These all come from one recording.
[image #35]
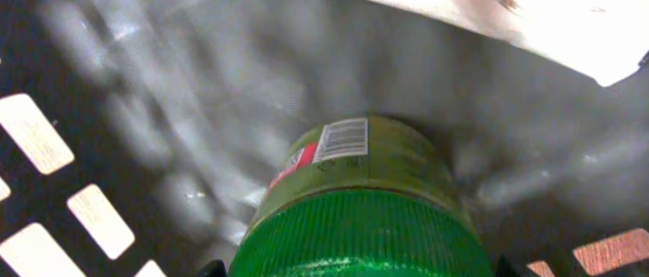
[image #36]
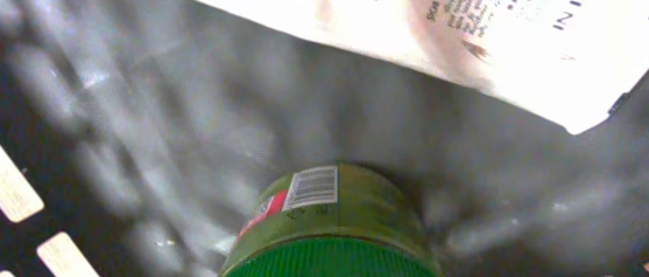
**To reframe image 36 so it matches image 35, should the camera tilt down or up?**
down

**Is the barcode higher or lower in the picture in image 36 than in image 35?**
lower

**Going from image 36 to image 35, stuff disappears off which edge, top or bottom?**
top

